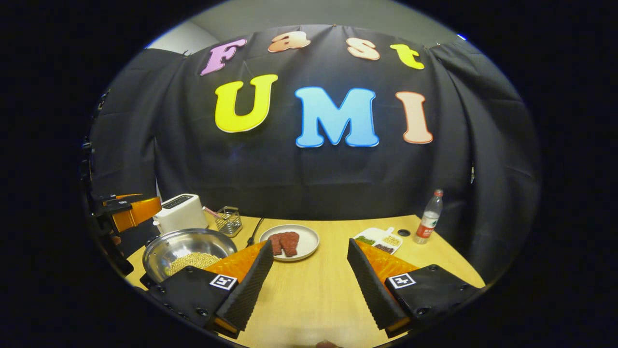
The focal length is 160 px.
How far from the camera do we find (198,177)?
0.67 meters

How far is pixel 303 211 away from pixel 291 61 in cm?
82.8

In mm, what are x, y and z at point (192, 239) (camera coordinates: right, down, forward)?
(-311, 186, 287)

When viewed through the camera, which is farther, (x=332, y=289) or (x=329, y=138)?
(x=329, y=138)

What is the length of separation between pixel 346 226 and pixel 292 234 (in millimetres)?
230

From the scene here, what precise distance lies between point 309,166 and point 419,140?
0.54 meters

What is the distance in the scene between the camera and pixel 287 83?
22.12 inches

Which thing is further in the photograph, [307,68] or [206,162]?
[206,162]

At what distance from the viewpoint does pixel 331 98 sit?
22.46 inches

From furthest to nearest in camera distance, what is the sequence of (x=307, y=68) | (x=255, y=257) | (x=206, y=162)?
(x=206, y=162) > (x=307, y=68) > (x=255, y=257)

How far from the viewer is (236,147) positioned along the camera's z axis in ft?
2.09

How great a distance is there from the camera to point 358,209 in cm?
67.7

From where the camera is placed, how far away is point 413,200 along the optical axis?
0.65 m

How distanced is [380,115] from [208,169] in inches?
34.11

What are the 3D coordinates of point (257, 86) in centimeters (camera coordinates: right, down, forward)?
(-24.4, -47.5, 56.5)

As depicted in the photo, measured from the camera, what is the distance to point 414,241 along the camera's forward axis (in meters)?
0.43

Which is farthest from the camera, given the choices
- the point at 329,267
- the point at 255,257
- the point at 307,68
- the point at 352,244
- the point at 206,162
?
the point at 206,162

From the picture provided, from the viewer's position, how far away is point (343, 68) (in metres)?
0.53

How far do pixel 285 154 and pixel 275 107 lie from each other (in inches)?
9.43

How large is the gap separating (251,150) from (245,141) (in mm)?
56

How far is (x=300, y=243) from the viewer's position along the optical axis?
0.48 meters

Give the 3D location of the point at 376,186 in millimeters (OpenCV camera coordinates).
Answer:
(296, 47, 648)

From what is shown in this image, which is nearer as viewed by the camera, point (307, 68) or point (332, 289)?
point (332, 289)
